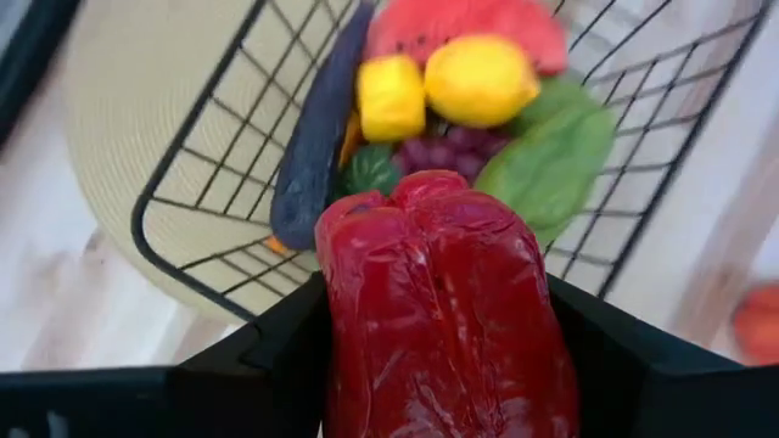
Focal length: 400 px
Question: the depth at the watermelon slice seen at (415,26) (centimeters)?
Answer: 26.2

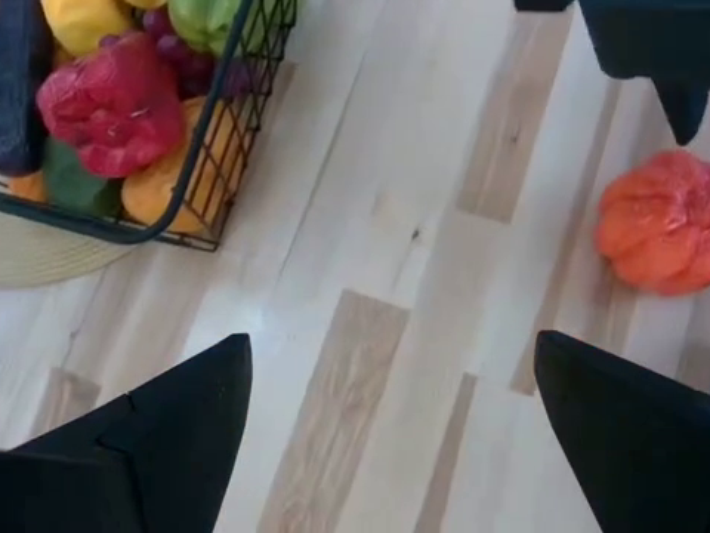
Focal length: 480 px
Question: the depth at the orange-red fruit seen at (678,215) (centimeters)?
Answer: 25.2

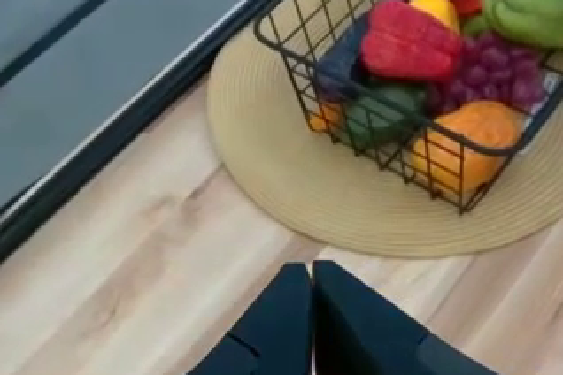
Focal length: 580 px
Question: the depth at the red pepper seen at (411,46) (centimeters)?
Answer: 44.5

